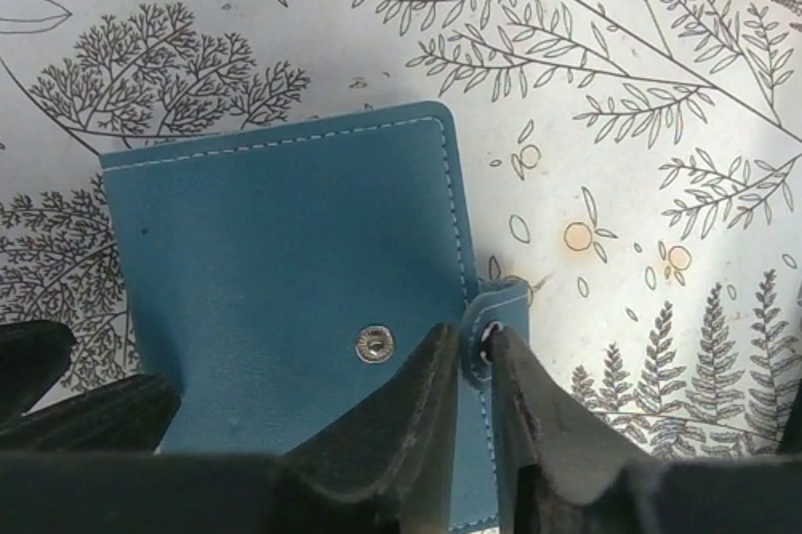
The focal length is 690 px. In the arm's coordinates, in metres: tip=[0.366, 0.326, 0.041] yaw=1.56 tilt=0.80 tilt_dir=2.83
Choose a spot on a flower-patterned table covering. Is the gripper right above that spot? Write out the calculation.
Flower-patterned table covering: at (53, 15)
Where the gripper would land: (462, 334)
Gap right in the image ≈ -0.085 m
Gap up in the image ≈ 0.071 m
Image right, in the arm's axes = (cos(yaw), sin(yaw)) = (cos(1.56), sin(1.56)) = (0.011, 1.000)
Image up, in the arm's axes = (-sin(yaw), cos(yaw)) = (-1.000, 0.011)
Move = gap right * image right + gap up * image up = -0.085 * (0.011, 1.000) + 0.071 * (-1.000, 0.011) = (-0.072, -0.084) m
Goal = tip + move = (0.366, 0.326) + (-0.072, -0.084) = (0.294, 0.242) m
Length of the move = sqrt((-0.072)^2 + (-0.084)^2) = 0.111 m
Lined up (within 0.02 m)? 0.111 >= 0.02, so no
